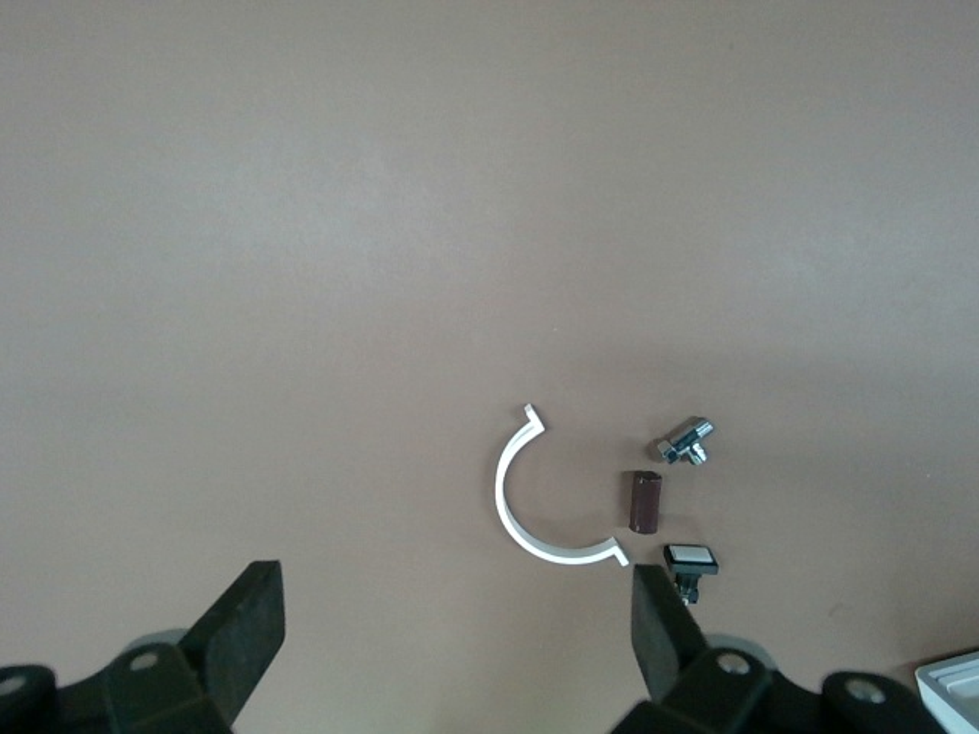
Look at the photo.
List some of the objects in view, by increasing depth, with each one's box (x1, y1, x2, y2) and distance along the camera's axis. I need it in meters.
1. silver metal fitting: [656, 416, 714, 465], 0.609 m
2. dark brown cylinder: [629, 471, 662, 534], 0.612 m
3. white curved plastic part: [496, 404, 630, 567], 0.632 m

